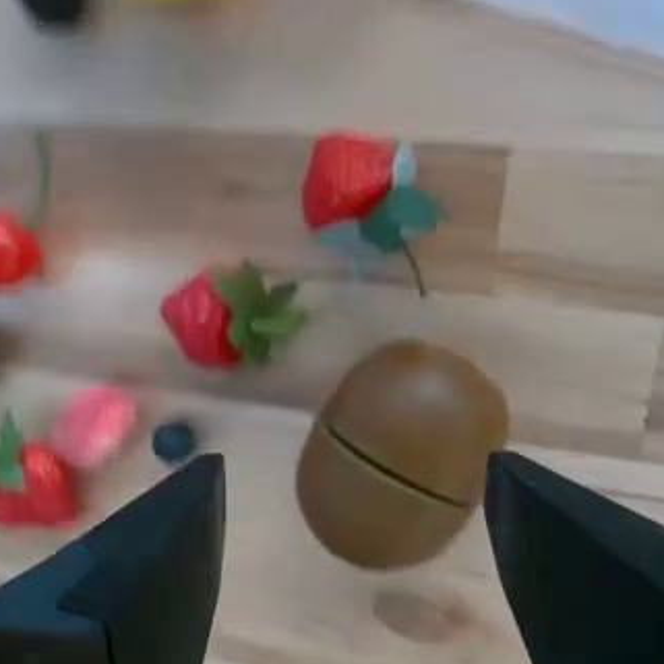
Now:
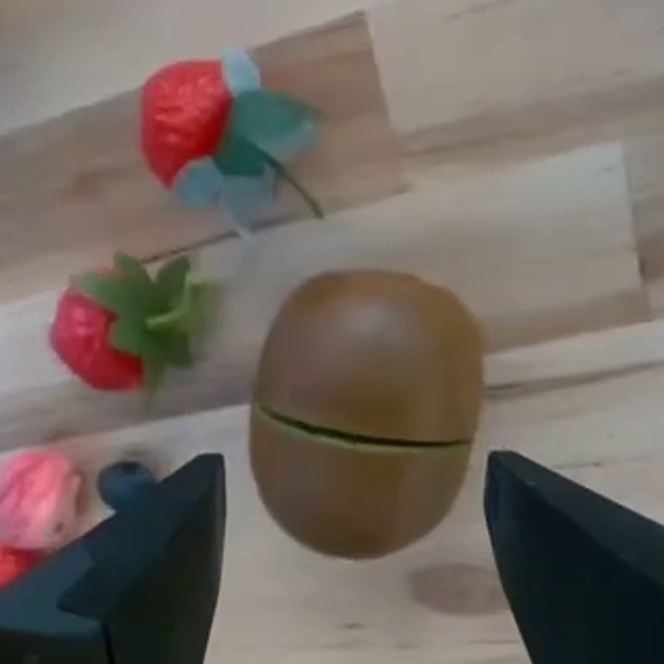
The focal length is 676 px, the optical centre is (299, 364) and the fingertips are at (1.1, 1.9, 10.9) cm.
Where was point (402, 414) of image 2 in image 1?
[431, 469]
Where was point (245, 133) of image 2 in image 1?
[394, 217]
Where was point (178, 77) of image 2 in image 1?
[357, 155]
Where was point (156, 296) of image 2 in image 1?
[263, 305]
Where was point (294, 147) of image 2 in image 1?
[420, 235]
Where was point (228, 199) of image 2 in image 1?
[357, 256]
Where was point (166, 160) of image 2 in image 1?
[322, 212]
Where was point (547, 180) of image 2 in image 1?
[600, 327]
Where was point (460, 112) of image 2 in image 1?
[554, 251]
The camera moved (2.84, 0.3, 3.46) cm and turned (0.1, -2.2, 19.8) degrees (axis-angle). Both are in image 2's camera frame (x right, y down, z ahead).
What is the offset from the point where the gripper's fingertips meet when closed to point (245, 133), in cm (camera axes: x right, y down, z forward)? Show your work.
In image 1: (394, 217)
Lens distortion: small
With the camera's turn undone = (394, 217) rotated by (-0.1, 2.2, -19.8) degrees = (364, 190)
Disparity in x = 364 - 245 = 119 px
Pixels from centre = 364 - 299 = 65 px
Depth = (focal length * move right - pixels from centre * move ahead) / disparity = (676 * 2.84 - 65 * 3.46) / 119 = (1919.84 - 224.9) / 119 = 1694.94 / 119 = 14.2 cm
Right of the camera = (x - centre x) * depth / focal length = (245 - 299) * 14.2 / 676 = -1.1 cm
Down from the camera = (y - centre y) * depth / focal length = (133 - 364) * 14.2 / 676 = -4.9 cm
Offset = (right, down, depth) - fingertips = (-1.1, -4.9, 14.2) - (1.1, 1.9, 10.9) = (-2.2, -6.8, 3.3) cm
Between the fingers? no
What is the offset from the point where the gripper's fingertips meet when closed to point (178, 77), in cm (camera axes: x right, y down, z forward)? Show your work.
In image 1: (357, 155)
Lens distortion: small
With the camera's turn undone = (357, 155) rotated by (-0.1, 2.2, -19.8) degrees = (308, 144)
Disparity in x = 308 - 178 = 130 px
Pixels from centre = 308 - 299 = 9 px
Depth = (focal length * move right - pixels from centre * move ahead) / disparity = (676 * 2.84 - 9 * 3.46) / 130 = (1919.84 - 31.14) / 130 = 1888.7 / 130 = 14.5 cm
Right of the camera = (x - centre x) * depth / focal length = (178 - 299) * 14.5 / 676 = -2.6 cm
Down from the camera = (y - centre y) * depth / focal length = (77 - 364) * 14.5 / 676 = -6.2 cm
Offset = (right, down, depth) - fingertips = (-2.6, -6.2, 14.5) - (1.1, 1.9, 10.9) = (-3.7, -8.1, 3.6) cm
Between the fingers? no
